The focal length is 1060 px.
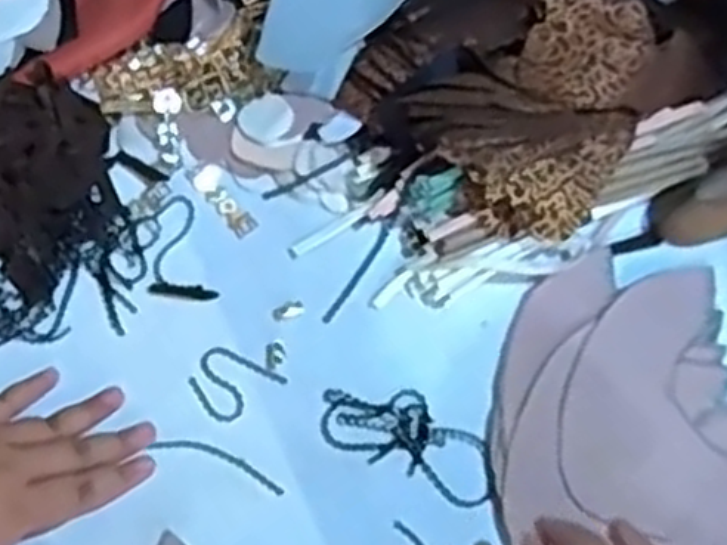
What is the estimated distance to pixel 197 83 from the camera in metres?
0.71

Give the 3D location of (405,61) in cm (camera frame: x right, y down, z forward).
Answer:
(2.5, -14.0, 71.7)

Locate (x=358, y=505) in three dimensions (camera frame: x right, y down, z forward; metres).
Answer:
(-0.007, 0.138, 0.659)

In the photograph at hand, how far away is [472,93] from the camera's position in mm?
692

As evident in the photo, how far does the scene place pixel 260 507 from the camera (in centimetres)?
64.3

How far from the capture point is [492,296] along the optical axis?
72.1cm

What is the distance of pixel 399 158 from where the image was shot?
72.3 centimetres

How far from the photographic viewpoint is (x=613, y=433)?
28.00 inches

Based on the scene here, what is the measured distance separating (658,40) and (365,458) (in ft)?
1.07

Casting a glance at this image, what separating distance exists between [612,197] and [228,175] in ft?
0.82

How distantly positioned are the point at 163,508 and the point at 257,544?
5.9cm

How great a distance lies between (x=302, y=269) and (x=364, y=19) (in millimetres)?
177

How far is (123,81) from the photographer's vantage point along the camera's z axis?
709 millimetres

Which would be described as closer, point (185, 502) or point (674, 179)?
point (185, 502)

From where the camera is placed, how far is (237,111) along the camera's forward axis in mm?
717

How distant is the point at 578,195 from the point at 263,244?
0.649ft

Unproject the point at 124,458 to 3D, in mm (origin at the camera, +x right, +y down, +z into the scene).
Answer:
(-138, 108, 610)

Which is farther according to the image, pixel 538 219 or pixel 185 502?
pixel 538 219

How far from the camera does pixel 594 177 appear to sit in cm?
71.7

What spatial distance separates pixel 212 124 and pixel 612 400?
30.7cm
